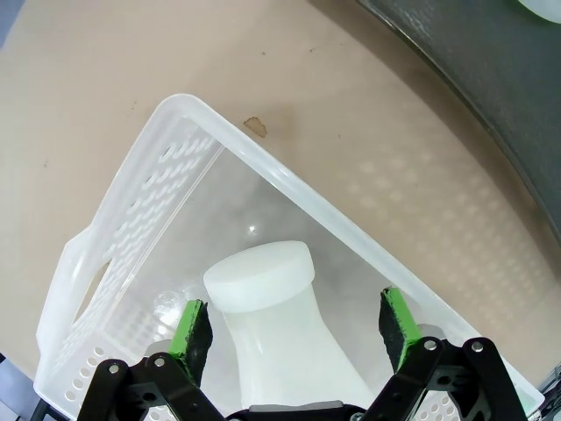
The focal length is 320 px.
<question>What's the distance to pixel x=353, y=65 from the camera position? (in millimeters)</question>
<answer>145</answer>
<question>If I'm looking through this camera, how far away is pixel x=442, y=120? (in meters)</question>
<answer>0.153</answer>
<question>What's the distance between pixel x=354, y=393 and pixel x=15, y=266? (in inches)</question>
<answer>10.4</answer>
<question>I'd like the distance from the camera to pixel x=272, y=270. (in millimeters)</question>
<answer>129</answer>
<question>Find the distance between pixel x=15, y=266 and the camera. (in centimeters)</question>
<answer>19.0</answer>
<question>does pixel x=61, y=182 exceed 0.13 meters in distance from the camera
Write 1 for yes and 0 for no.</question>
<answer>1</answer>
